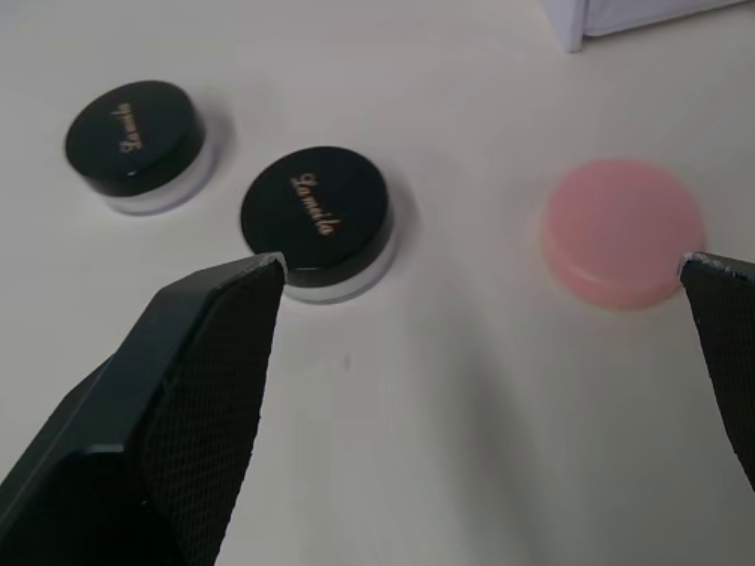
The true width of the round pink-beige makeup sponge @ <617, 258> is 5.3 centimeters.
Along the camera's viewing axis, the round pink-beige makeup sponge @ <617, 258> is 19.2 centimeters out.
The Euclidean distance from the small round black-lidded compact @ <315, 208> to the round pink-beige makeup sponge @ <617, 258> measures 10.1 centimeters.
